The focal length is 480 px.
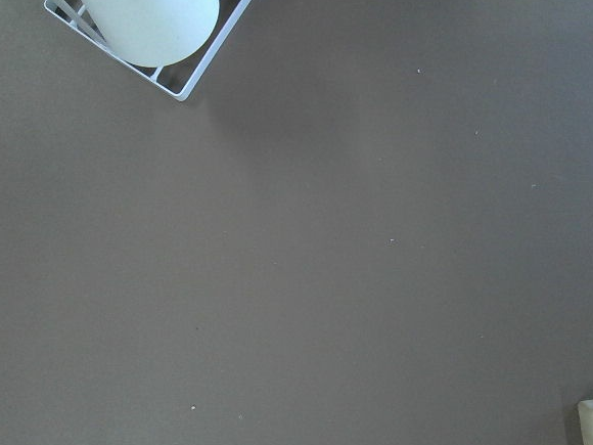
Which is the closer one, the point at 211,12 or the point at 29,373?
the point at 211,12

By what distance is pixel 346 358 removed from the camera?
373 millimetres

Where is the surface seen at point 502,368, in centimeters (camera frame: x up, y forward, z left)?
(-11.4, 37.1, -16.1)

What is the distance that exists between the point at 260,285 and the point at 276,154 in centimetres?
10.5

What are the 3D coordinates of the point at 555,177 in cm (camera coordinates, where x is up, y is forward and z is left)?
(3.5, 37.5, -20.2)

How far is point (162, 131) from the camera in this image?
0.381 meters

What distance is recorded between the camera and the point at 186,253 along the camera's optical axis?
0.377 meters

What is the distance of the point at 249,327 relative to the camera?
37.5cm

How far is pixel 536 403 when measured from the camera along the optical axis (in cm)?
37.0

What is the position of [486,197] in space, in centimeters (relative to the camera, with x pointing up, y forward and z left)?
(1.9, 37.6, -14.8)

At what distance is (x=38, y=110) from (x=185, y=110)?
0.120 m

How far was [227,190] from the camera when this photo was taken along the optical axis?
379mm

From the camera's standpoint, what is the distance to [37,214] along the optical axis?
38.0cm

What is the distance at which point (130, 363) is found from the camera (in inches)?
14.77

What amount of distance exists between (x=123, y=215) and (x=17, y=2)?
19.5 cm

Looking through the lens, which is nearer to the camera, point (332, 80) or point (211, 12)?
point (211, 12)

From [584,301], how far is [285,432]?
255mm

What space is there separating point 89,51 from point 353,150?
0.227m

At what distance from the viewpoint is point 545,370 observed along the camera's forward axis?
37.1 cm

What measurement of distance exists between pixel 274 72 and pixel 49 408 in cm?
32.5
